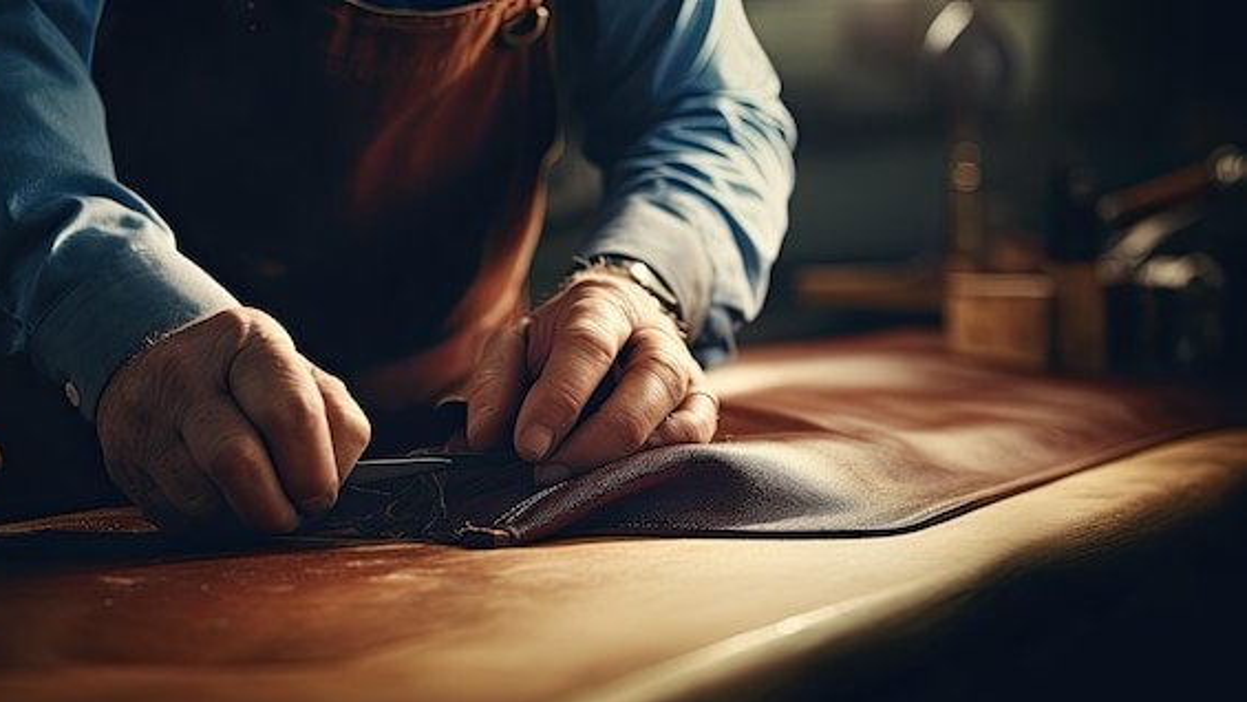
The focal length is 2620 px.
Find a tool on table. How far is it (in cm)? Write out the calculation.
Pixel: (420, 464)
Edge pixels: (345, 477), (513, 455)
Span in the image = √((513 - 345)² + (477 - 455)²) = 169 px
Actual span ≈ 8.1 cm
Depth = focal length · actual span / span in the image = 2620 · 8.1 / 169 = 125.6 cm
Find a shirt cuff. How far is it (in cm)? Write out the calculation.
Pixel: (118, 312)
Edge pixels: (40, 369), (188, 259)
Span in the image = √((188 - 40)² + (369 - 259)²) = 184 px
Actual span ≈ 8.8 cm
Depth = focal length · actual span / span in the image = 2620 · 8.8 / 184 = 125.3 cm
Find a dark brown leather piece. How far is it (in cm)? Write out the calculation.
Pixel: (797, 455)
Edge pixels: (20, 526), (1230, 394)
Span in the image = √((1230 - 20)² + (526 - 394)²) = 1217 px
Actual span ≈ 63.1 cm
Depth = focal length · actual span / span in the image = 2620 · 63.1 / 1217 = 135.8 cm
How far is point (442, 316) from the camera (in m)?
1.731
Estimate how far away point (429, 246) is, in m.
1.691
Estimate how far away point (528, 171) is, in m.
1.736
